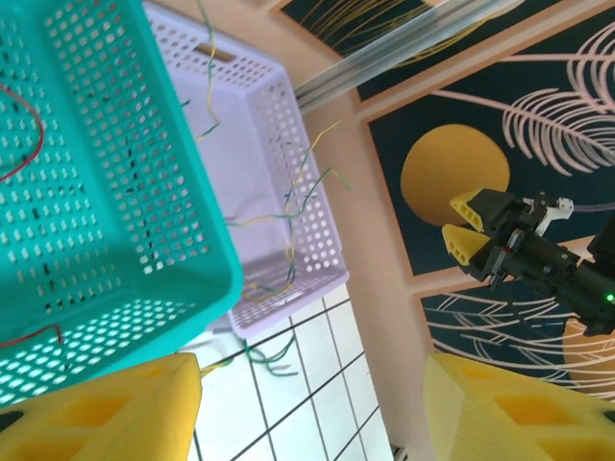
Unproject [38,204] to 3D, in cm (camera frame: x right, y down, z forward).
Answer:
(-22.0, -2.4, 31.0)

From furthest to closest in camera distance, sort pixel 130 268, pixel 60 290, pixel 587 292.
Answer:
pixel 587 292, pixel 130 268, pixel 60 290

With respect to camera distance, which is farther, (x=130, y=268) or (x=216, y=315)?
(x=130, y=268)

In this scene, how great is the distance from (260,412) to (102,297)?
0.235 m

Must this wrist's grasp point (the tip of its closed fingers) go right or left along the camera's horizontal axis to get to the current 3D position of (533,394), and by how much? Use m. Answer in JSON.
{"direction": "right", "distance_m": 0.042}

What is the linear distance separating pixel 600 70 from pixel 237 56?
0.517m

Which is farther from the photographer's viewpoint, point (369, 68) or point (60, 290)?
point (369, 68)

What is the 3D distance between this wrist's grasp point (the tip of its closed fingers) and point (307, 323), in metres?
0.500

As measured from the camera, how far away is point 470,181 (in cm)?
65.0

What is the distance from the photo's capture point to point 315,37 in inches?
24.58

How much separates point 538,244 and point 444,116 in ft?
1.075

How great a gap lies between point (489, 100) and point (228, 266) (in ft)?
1.758

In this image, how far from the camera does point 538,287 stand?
418mm

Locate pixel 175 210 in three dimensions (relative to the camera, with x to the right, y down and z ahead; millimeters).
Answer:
(-116, -20, 339)

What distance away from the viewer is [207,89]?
0.524 meters

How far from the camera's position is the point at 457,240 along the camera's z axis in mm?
494

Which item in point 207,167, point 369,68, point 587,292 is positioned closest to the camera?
point 587,292

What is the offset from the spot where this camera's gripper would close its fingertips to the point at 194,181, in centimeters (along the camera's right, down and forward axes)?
(-9.7, -7.9, 23.3)

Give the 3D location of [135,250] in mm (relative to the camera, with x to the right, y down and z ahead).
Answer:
(-161, 17, 357)

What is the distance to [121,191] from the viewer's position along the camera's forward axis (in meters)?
0.352

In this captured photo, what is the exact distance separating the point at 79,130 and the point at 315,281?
32.4cm

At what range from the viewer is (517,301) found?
62.1cm

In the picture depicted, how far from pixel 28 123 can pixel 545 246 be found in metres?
0.521

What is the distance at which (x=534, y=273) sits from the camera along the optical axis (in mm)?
414

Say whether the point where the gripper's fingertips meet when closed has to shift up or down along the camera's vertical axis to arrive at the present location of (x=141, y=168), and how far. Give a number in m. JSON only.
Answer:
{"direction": "up", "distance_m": 0.092}

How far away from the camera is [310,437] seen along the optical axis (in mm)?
514

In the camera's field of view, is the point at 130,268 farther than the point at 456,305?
No
